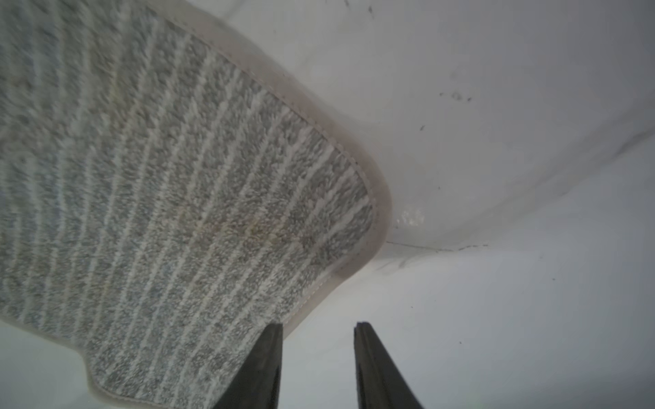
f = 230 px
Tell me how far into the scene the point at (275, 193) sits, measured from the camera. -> 11.2 cm
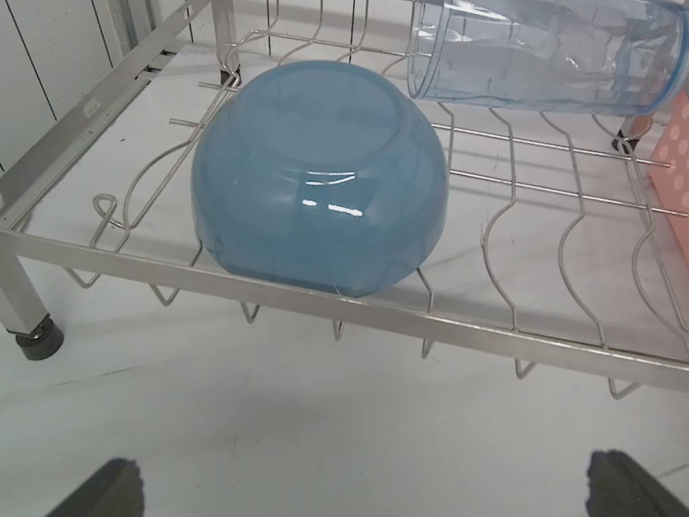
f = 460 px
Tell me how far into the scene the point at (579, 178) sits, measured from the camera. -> 29.9 cm
